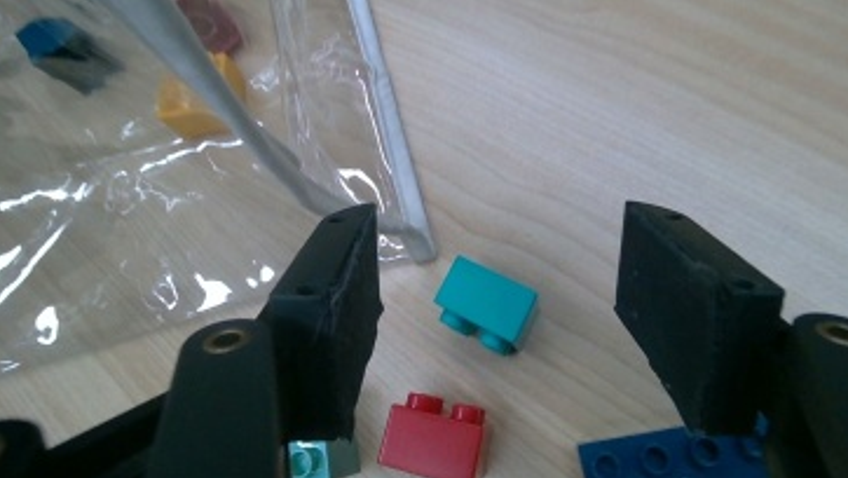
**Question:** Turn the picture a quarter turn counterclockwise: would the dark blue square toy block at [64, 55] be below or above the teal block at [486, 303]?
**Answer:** Below

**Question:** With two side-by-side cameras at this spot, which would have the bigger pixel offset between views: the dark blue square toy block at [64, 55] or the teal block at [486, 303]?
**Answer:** The teal block

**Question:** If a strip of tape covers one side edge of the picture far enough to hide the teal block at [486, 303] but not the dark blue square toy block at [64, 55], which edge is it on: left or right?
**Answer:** Right

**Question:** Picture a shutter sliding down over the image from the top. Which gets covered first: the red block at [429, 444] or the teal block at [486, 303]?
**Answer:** The teal block

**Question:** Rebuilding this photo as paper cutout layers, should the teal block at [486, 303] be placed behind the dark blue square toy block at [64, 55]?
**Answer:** No

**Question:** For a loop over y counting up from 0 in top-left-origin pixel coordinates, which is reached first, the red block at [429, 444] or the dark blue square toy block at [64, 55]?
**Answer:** The dark blue square toy block

